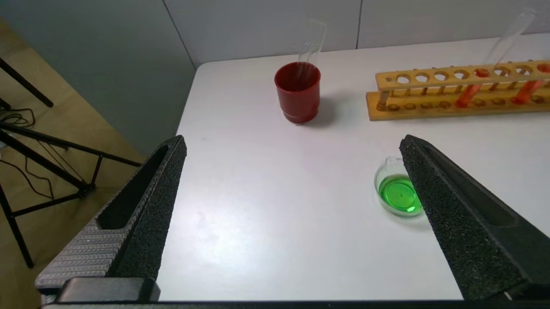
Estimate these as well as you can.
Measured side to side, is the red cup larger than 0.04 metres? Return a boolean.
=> true
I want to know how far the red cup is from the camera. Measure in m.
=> 0.469 metres
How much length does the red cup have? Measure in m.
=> 0.113 metres
